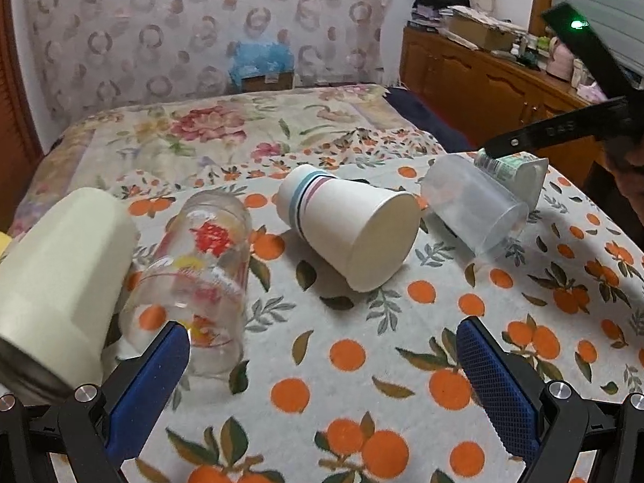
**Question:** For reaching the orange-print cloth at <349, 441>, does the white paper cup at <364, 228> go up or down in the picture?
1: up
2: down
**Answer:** 2

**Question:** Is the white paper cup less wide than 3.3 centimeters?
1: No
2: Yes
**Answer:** 1

